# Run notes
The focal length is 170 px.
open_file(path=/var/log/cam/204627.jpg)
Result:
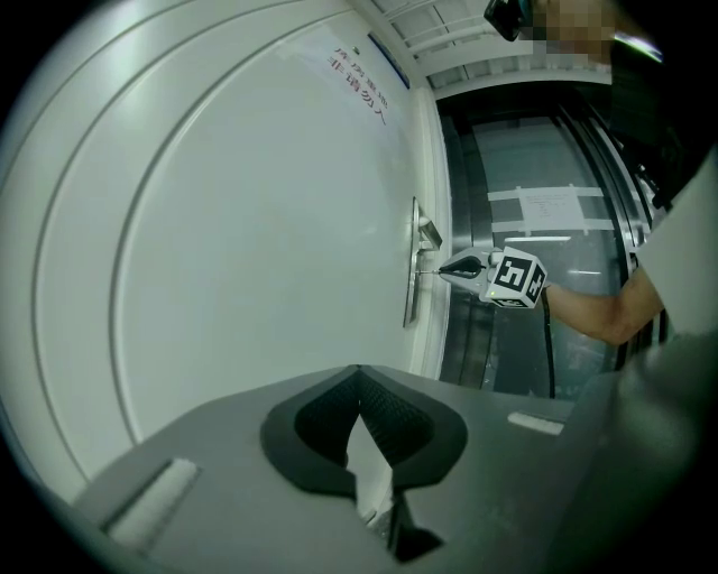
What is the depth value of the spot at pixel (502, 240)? 665 mm.
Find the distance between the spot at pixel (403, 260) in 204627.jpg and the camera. 366 mm.
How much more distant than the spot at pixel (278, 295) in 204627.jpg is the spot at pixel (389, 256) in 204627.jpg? 163 mm.
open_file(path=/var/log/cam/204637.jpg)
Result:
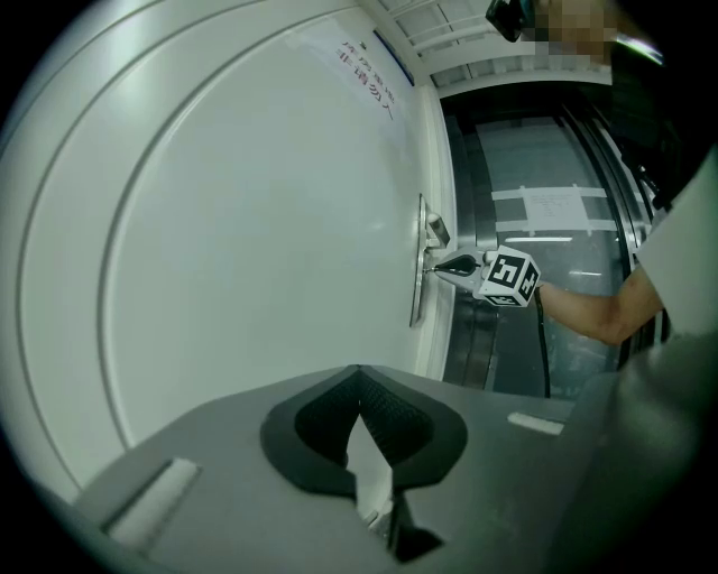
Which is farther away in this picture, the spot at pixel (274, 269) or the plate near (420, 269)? The plate near (420, 269).
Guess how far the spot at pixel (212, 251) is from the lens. 98 mm.
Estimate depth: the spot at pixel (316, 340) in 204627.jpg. 195 mm.
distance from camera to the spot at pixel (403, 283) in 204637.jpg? 331 mm.
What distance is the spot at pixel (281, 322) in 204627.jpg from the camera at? 160 mm.
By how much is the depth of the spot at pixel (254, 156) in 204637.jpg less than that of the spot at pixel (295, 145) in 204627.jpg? 45 mm.
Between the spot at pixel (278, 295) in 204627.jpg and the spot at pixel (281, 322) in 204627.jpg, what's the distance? 28 mm.
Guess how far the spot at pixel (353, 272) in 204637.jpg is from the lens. 217 mm.
